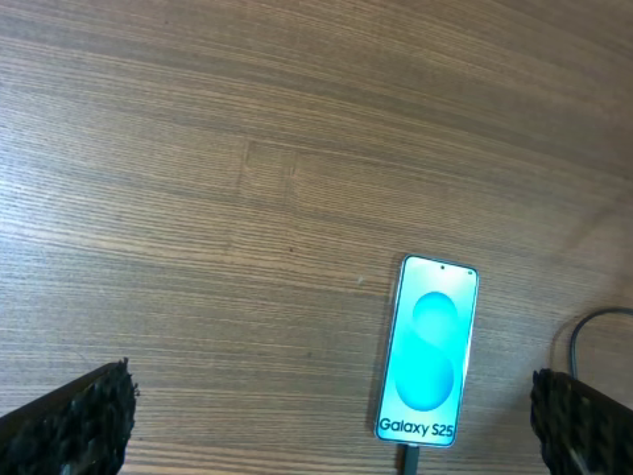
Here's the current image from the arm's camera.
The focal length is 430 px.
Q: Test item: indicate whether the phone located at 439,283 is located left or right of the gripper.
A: Right
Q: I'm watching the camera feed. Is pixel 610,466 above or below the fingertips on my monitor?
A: Below
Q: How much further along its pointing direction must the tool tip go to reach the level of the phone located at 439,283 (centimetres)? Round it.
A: About 23cm
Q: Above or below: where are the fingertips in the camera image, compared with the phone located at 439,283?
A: Below
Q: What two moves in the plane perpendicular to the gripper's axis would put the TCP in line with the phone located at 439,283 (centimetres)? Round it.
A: 8cm right, then 11cm down
